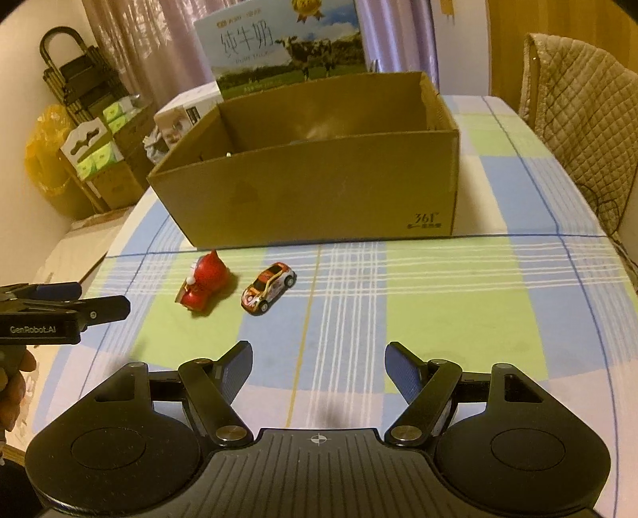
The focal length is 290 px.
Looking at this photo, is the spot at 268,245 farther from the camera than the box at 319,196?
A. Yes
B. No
A
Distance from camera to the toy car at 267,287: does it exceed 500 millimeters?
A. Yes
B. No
B
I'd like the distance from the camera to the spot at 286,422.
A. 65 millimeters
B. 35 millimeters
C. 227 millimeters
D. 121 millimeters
C
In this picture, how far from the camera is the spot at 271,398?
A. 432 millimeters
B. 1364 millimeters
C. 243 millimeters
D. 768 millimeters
C
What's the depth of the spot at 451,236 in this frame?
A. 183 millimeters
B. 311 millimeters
B
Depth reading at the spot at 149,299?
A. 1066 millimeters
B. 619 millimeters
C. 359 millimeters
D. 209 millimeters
C
